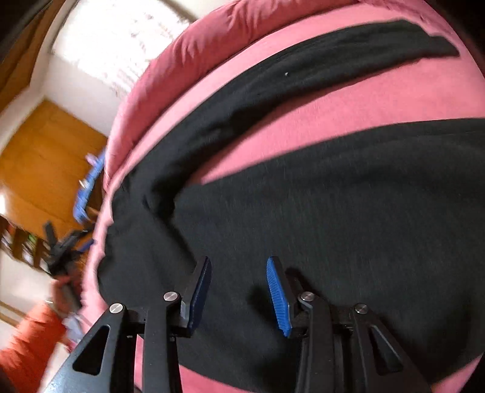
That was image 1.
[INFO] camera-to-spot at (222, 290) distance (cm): 15.2
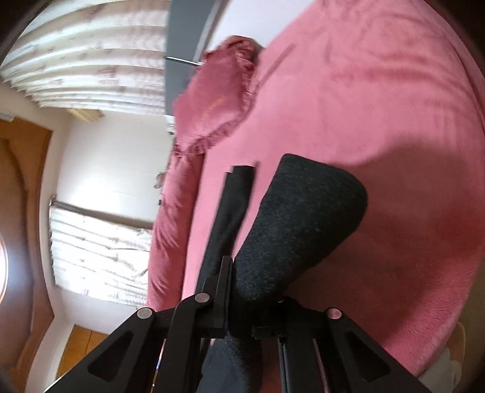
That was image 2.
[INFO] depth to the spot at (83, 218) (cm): 214.6
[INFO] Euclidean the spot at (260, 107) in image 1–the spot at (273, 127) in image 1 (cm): 4.9
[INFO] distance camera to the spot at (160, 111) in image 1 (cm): 64.0
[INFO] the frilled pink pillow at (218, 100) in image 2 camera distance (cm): 62.0
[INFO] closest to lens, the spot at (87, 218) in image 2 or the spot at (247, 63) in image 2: spot at (247, 63) in image 2
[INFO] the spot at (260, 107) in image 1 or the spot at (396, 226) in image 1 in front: spot at (396, 226) in image 1
